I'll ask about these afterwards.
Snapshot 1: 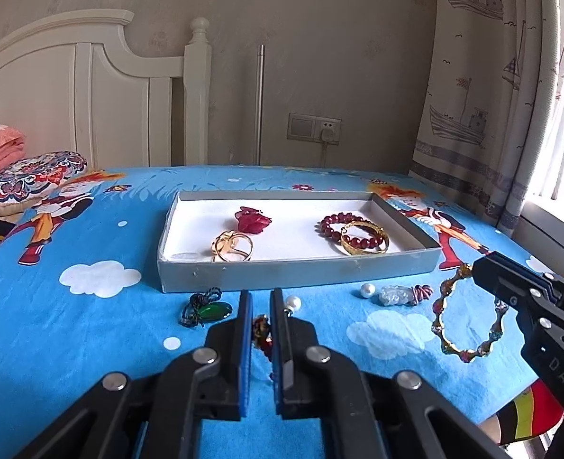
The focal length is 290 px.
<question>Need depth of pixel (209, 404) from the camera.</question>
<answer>5.9cm.</answer>
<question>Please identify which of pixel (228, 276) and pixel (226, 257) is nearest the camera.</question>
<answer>Pixel (228, 276).</answer>
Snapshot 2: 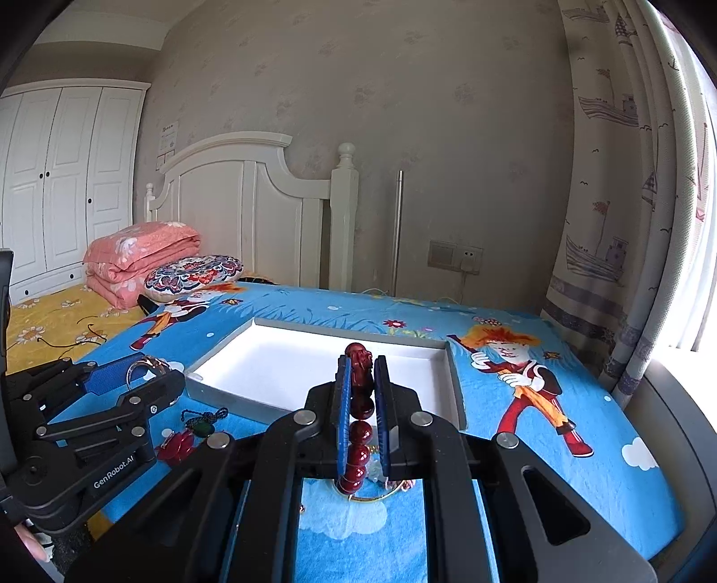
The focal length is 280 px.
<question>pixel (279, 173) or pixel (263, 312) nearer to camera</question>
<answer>Pixel (263, 312).</answer>
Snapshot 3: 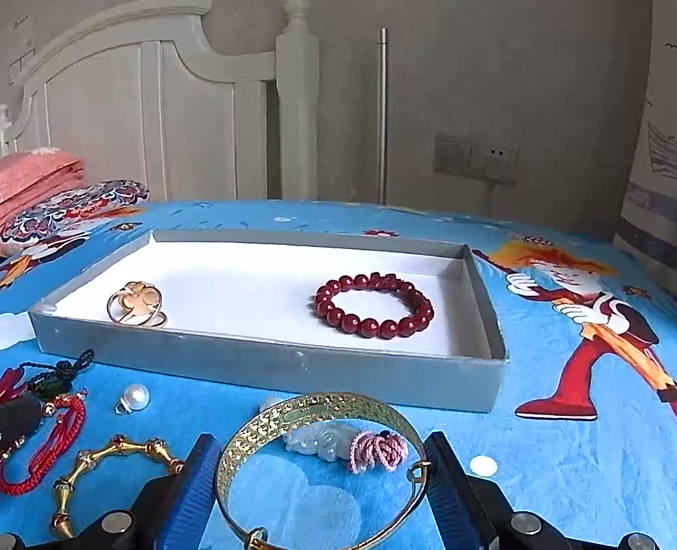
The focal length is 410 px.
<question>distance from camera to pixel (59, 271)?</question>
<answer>37.1cm.</answer>
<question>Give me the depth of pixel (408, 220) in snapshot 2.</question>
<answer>87.8cm.</answer>
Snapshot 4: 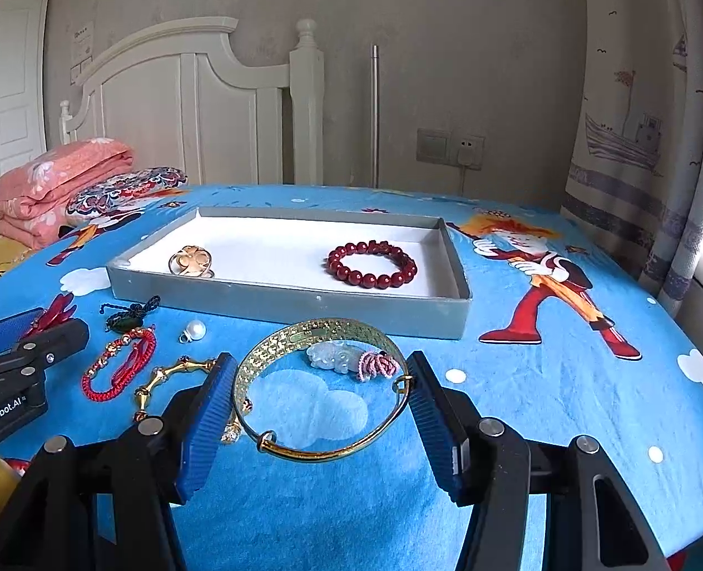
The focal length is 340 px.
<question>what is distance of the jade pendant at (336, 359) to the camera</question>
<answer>19.5cm.</answer>
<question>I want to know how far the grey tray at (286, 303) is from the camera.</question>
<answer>22.8cm.</answer>
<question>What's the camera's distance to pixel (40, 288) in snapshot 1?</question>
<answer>20.6cm.</answer>
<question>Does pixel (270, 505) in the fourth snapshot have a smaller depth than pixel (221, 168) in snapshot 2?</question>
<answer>Yes.</answer>
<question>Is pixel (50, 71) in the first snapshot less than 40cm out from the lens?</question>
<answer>No.</answer>
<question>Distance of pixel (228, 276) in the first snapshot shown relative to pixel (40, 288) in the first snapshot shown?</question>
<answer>18.9cm.</answer>
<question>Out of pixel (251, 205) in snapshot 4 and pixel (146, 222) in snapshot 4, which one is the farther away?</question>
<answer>Pixel (251, 205) in snapshot 4.</answer>
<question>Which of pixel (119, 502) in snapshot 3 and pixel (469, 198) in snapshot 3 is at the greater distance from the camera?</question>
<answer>Pixel (469, 198) in snapshot 3.</answer>
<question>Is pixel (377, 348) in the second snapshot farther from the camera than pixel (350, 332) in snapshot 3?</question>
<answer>Yes.</answer>
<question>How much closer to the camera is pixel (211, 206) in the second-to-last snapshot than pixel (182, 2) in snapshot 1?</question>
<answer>16.8cm.</answer>
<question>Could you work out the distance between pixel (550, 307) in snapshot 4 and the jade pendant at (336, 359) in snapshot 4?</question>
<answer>20.0cm.</answer>
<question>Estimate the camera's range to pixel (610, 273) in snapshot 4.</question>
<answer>33.5cm.</answer>
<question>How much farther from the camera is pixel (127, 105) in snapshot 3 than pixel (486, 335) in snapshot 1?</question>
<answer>80.6cm.</answer>
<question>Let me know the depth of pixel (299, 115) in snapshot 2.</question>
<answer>91.4cm.</answer>
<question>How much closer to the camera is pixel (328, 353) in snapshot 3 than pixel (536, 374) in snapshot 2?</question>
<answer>14.8cm.</answer>
